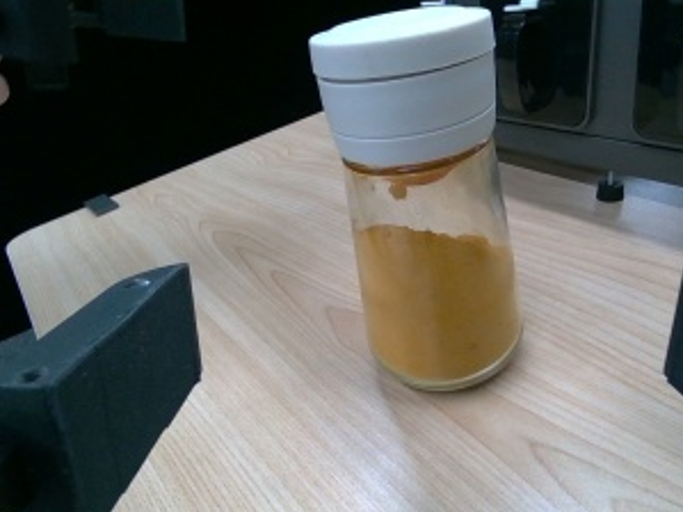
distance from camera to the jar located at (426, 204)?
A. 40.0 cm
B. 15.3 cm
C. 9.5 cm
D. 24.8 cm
B.
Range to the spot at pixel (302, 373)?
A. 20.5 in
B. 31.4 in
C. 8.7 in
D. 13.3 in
C.
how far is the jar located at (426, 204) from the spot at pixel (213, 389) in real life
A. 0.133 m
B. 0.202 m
A.
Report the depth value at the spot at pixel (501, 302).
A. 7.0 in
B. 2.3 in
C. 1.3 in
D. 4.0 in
A.
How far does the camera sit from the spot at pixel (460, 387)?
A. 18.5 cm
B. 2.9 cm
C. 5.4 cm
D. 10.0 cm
A.
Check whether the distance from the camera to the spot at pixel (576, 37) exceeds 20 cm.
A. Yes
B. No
A.
